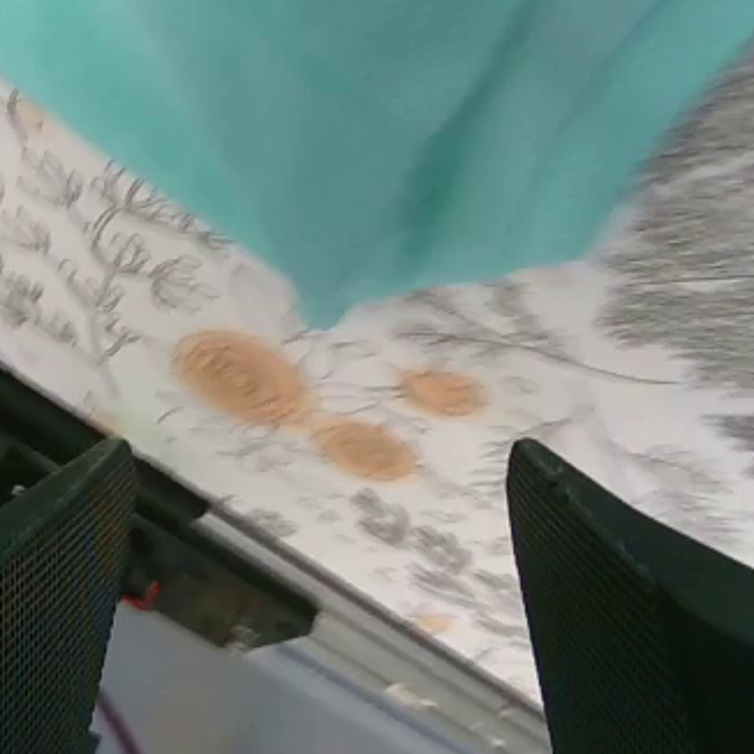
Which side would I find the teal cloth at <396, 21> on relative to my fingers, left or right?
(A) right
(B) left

(A) right

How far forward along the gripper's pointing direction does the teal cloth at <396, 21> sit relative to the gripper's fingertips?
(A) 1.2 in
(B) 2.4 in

(B) 2.4 in

